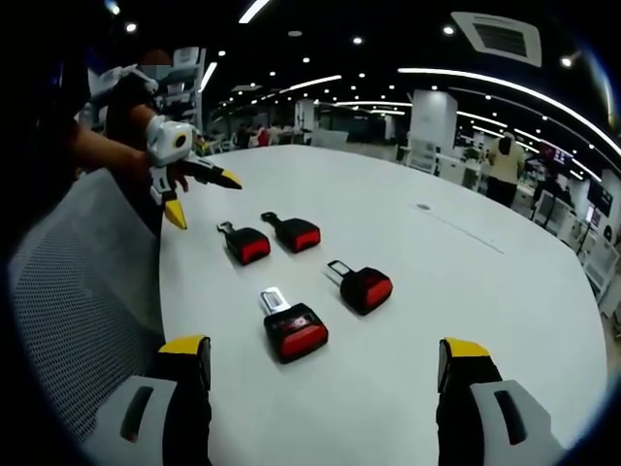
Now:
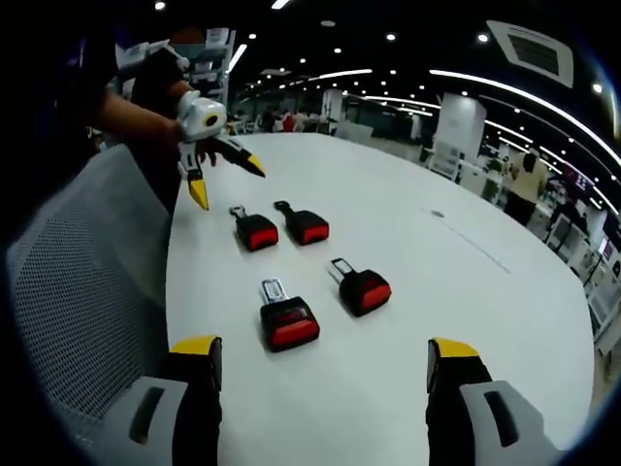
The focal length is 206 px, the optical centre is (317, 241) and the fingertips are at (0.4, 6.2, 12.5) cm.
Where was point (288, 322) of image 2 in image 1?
[295, 330]
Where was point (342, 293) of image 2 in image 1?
[343, 294]
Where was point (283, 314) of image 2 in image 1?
[288, 322]
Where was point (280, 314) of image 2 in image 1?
[285, 322]
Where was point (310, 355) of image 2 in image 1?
[320, 360]
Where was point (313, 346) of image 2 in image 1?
[324, 350]
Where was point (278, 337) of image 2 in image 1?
[287, 346]
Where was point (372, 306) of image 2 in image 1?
[375, 302]
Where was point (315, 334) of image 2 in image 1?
[325, 338]
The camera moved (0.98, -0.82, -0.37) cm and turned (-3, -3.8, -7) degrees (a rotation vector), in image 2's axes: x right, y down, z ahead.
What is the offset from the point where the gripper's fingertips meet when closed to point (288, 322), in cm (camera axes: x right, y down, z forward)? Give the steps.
Match in image 1: (295, 330)
Lens distortion: small
Corrected for the turn = (295, 330) rotated by (3, 3.8, 7) degrees = (299, 315)
Disparity in x = 299 − 288 = 11 px
Pixels from centre = 299 − 317 = -18 px
Depth = (focal length × move right − pixels from centre × move ahead) / disparity = (206 × 0.98 − (-18) × (-0.37)) / 11 = (201.88 − 6.66) / 11 = 195.22 / 11 = 17.7 cm
Right of the camera ≈ -2.6 cm
Down from the camera ≈ 7.4 cm
Offset = (right, down, depth) − fingertips = (-2.6, 7.4, 17.7) − (0.4, 6.2, 12.5) = (-3.0, 1.2, 5.2) cm
Between the fingers? no
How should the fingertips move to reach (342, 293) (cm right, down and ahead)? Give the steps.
Match in image 1: (343, 294)
Lens distortion: small
Corrected for the turn = (343, 294) rotated by (3, 3.8, 7) degrees = (351, 287)
Disparity in x = 351 − 342 = 9 px, too small to triangulate
Depth ≈ 24.5 cm
Right of the camera ≈ 3.1 cm
Down from the camera ≈ 6.4 cm
Offset = (right, down, depth) − fingertips = (3.1, 6.4, 24.5) − (0.4, 6.2, 12.5) = (2.7, 0.2, 12.0) cm
Between the fingers? no
